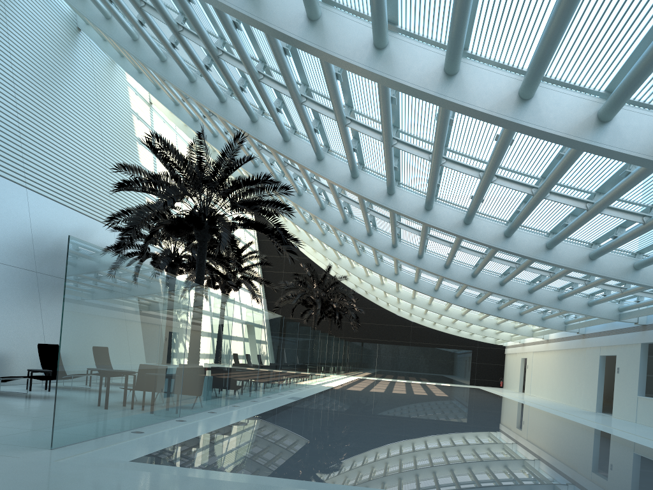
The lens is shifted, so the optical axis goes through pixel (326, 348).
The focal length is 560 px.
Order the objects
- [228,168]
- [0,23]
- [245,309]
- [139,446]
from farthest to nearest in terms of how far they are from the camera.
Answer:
[0,23] → [245,309] → [228,168] → [139,446]

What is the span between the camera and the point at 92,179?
20404 mm

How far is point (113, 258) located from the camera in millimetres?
7908

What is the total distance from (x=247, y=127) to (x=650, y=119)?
950cm

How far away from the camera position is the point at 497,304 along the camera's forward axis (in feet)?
80.4

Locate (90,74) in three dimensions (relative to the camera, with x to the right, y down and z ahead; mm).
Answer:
(-9088, -10541, 21386)

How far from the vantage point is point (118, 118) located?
23.3 m

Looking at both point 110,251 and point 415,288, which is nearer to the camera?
point 110,251

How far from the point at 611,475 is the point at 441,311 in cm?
2294

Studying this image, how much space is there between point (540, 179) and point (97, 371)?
798 cm

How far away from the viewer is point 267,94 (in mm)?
11174

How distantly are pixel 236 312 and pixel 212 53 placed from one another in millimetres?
5733

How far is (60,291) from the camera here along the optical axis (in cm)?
1742

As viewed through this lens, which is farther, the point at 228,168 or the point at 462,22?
the point at 228,168

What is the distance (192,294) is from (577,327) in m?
17.2

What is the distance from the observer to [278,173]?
781 inches

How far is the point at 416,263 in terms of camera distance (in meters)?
19.0

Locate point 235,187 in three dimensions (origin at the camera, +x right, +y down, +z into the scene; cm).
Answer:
(-201, -356, 1232)

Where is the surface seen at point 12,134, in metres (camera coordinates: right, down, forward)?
(-9.14, -6.23, 16.19)

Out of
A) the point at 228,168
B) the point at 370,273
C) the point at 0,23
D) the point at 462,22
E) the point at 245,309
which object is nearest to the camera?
the point at 462,22

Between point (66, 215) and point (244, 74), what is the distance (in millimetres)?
9460

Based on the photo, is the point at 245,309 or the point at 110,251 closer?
the point at 110,251

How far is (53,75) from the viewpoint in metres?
18.8
